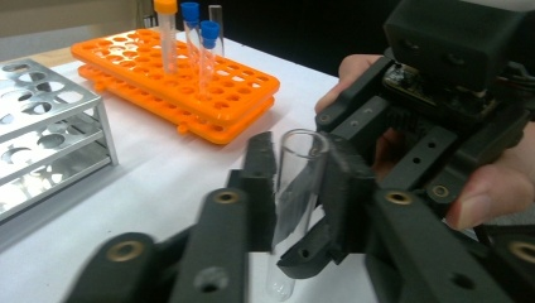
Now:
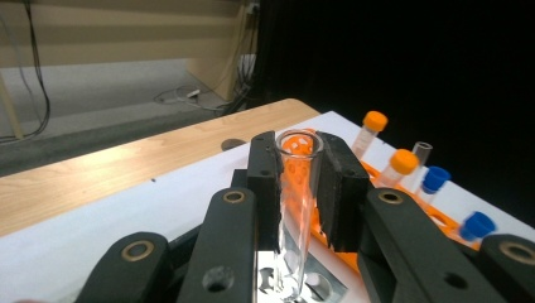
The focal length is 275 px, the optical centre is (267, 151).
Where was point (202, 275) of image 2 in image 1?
on the gripper
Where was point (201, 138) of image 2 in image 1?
[47, 62]
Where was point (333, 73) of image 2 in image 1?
[233, 14]
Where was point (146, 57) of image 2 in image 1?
[30, 29]
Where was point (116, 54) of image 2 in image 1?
out of view
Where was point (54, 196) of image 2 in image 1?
out of view
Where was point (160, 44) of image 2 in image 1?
[43, 12]
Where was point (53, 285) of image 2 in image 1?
out of view
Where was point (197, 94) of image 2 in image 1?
hidden
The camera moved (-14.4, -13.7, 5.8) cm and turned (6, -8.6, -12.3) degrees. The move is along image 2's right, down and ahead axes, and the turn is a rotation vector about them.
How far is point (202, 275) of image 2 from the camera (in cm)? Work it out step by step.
Same point in image 1: it moves with the camera, so can't triangulate
Depth by eye ≈ 4.9 cm
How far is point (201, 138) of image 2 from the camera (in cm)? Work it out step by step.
Same point in image 1: (47, 62)
Lens distortion: small
With the camera's turn undone = (47, 62) rotated by (-6, 8.6, 12.3) degrees = (131, 64)
Shift in y = 64 − 138 = -74 px
Pixels from centre = 64 − 151 = -87 px
Depth = (focal length × move down − pixels from centre × move ahead) ÷ shift = (275 × (-13.7) − (-87) × 5.8) ÷ (-74) = (-3767.5 − (-504.6)) ÷ (-74) = -3262.9 ÷ (-74) = 44.1 cm
